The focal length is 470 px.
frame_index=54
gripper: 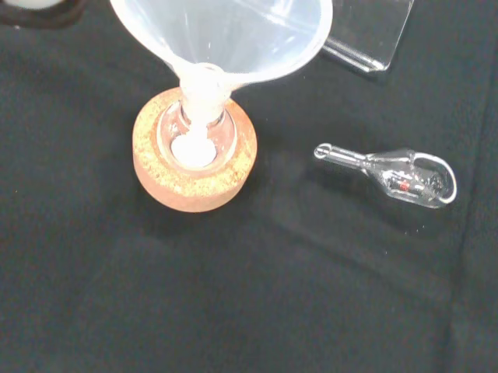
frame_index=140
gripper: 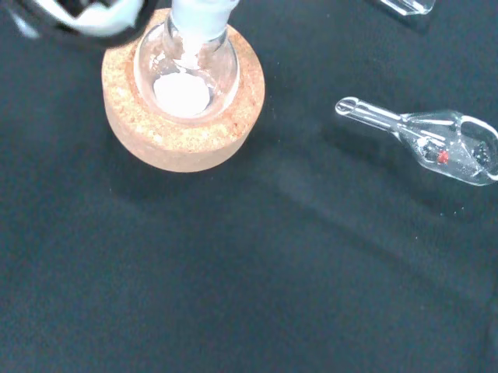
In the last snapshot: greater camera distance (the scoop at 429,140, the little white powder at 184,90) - The scoop.
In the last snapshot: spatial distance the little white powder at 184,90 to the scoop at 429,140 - 141 mm.
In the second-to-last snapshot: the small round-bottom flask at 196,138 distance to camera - 287 mm.
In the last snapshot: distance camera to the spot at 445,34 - 322 mm.
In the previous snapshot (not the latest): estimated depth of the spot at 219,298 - 296 mm.
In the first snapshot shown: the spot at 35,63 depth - 326 mm.
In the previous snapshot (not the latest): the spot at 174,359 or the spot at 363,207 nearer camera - The spot at 174,359.
